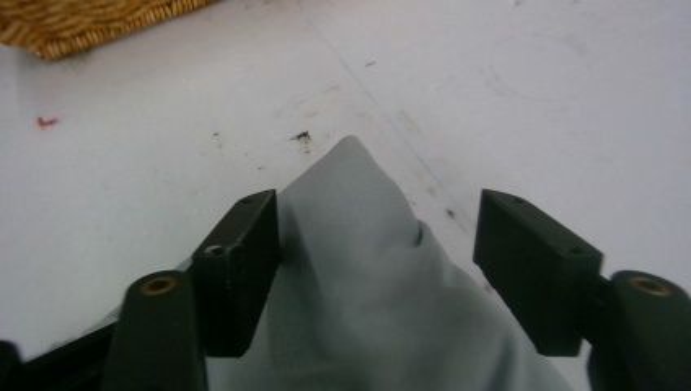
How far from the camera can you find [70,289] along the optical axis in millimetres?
141

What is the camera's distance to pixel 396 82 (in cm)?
18.4

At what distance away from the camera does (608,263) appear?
13.3 centimetres

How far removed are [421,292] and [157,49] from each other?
0.672 feet

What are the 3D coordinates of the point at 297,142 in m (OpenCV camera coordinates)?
(-0.023, -0.025, 0.170)

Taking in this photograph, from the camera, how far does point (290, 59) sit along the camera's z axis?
19.8 centimetres

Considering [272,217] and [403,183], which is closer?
[272,217]

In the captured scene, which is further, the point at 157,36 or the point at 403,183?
the point at 157,36

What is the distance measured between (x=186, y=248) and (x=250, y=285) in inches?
3.36

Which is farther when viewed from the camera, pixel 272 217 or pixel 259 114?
pixel 259 114

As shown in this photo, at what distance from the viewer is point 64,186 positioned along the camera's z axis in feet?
0.543

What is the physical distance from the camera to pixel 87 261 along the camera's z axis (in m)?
0.146

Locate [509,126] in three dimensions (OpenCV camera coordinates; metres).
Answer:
(0.078, -0.032, 0.167)

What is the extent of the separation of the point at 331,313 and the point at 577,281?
0.197 ft

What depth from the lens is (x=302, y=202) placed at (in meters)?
0.107

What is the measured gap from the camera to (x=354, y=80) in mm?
187

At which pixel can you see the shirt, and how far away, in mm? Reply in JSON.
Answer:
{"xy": [367, 310], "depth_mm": 98}
